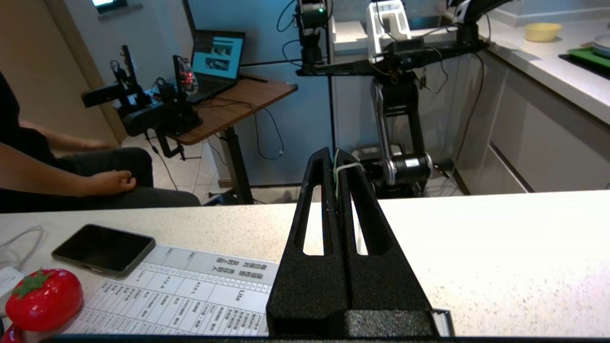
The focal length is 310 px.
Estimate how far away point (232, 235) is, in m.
0.53
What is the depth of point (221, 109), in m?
1.16
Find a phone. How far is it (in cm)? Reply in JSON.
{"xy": [102, 249], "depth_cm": 52.1}
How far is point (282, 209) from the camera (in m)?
0.57
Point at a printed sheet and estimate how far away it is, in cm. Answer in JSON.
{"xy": [186, 290], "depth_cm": 45.4}
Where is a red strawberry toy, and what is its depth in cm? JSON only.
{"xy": [44, 297], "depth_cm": 39.9}
